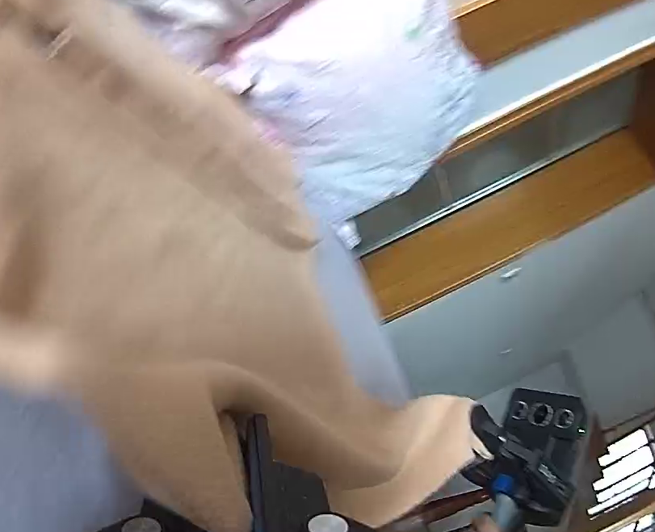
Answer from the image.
Judging by eye, the surface at (439, 367) is 12.3 ft from the camera.
The surface at (537, 307) is more remote from the camera than the surface at (326, 14) by 8.6 ft.
For the surface at (554, 295) versus the surface at (388, 135), the deeper object is the surface at (554, 295).
Measured in 3D, the distance from the surface at (546, 214) to the surface at (326, 14) is 5.5 ft.
The segment joining the surface at (325, 313) and the surface at (537, 307) has a length of 10.1 ft.
The distance of the surface at (388, 135) from the surface at (554, 295) is about 9.1 ft.
The range from the camera to the surface at (325, 313) is 1.6 ft.
